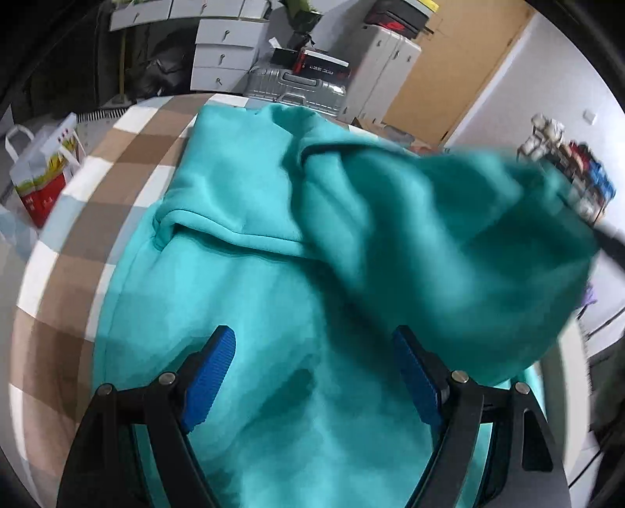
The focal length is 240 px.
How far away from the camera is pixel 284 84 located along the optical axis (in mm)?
755

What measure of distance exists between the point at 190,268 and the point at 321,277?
8.6 cm

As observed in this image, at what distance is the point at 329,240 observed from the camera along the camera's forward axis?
0.503ft

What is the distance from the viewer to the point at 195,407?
0.203 ft

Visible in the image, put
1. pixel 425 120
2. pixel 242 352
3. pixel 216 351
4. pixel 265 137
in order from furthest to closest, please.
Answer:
pixel 425 120
pixel 265 137
pixel 242 352
pixel 216 351

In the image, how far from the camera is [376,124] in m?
1.105

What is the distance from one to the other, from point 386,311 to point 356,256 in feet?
0.128

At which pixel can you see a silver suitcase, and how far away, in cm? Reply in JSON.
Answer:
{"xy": [293, 88], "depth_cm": 77.3}

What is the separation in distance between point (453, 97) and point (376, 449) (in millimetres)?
2093

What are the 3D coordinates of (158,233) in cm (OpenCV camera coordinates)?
(-10.2, -2.2, 13.5)

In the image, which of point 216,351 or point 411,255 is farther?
point 411,255

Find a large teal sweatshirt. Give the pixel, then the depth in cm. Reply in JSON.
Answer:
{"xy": [242, 219], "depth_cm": 15.5}

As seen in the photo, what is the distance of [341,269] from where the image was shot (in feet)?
0.493

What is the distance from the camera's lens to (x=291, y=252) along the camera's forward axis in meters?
0.158

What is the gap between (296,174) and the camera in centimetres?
19.0

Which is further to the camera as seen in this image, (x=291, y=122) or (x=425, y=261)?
(x=291, y=122)

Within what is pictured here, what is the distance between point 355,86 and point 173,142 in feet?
3.494

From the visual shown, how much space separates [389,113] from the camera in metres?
1.479

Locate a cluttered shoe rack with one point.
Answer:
(578, 172)

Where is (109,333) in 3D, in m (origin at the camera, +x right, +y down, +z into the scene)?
(-0.115, 0.038, 0.096)
